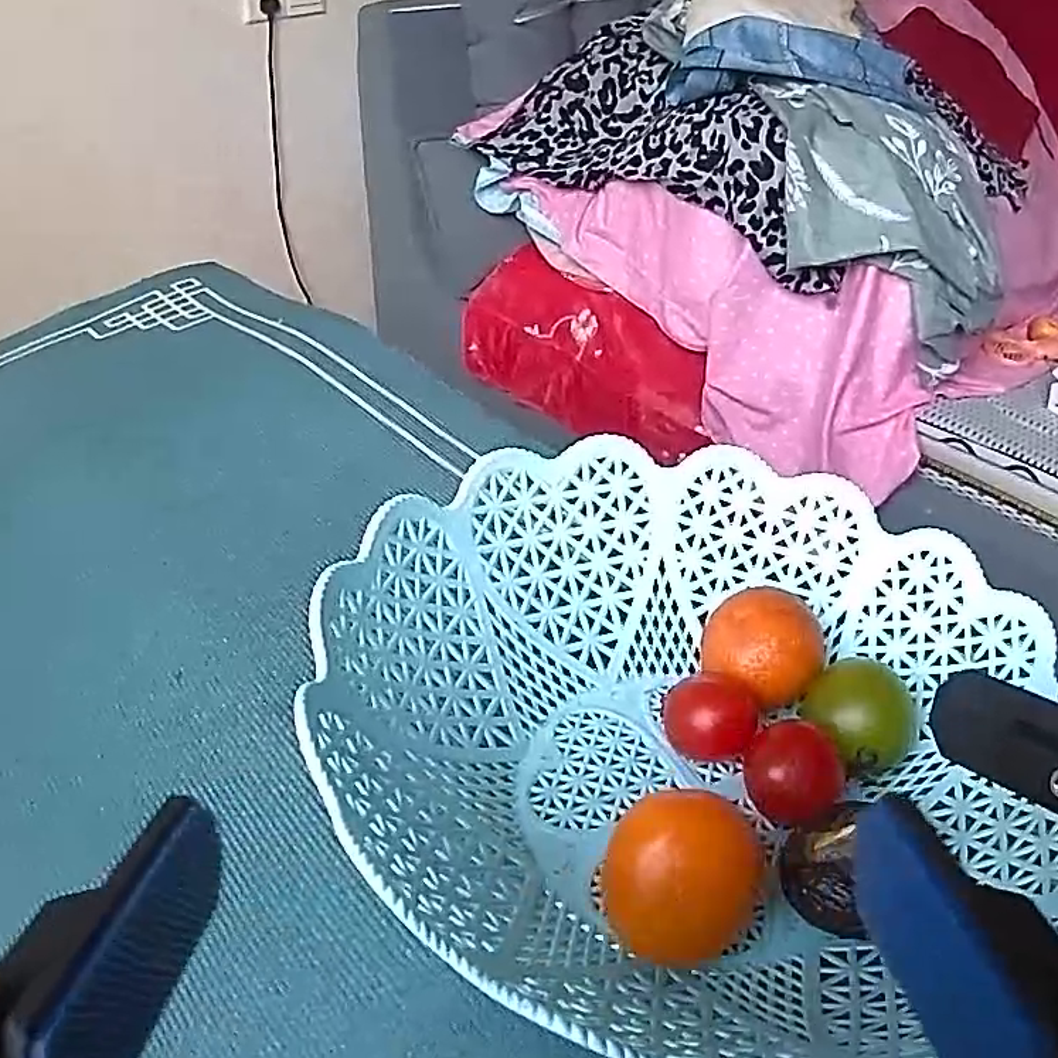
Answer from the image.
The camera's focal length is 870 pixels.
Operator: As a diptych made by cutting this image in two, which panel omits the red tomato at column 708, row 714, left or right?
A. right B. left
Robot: B.
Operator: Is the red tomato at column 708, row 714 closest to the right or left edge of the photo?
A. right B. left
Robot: A.
